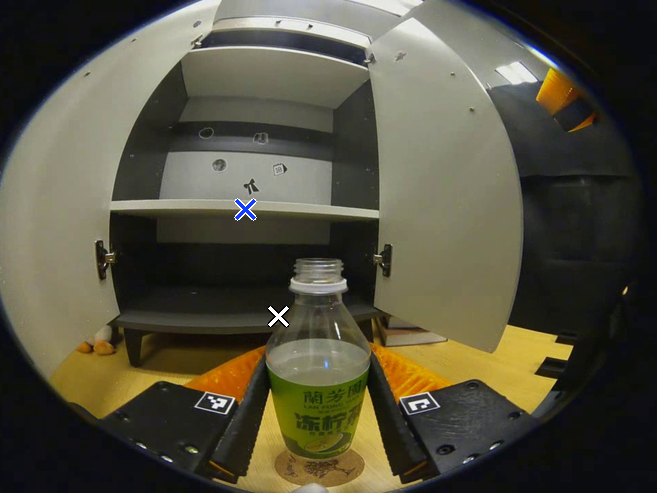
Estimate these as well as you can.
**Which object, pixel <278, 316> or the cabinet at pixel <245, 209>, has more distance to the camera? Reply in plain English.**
Of pixel <278, 316> and the cabinet at pixel <245, 209>, the one with the larger depth is pixel <278, 316>.

